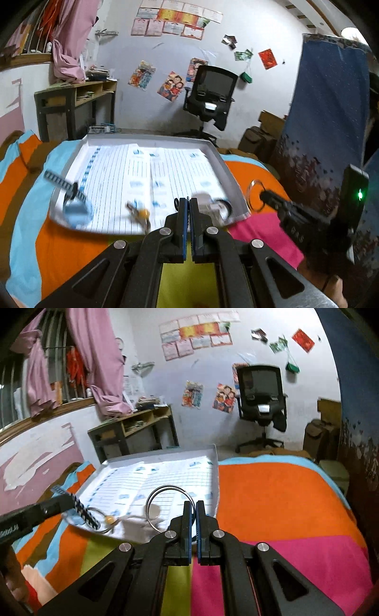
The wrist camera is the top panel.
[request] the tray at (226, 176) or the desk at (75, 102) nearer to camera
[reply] tray
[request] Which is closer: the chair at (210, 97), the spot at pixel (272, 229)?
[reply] spot at pixel (272, 229)
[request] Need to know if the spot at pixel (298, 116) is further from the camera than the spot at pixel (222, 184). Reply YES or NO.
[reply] YES
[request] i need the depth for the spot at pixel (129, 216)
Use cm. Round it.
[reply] 21
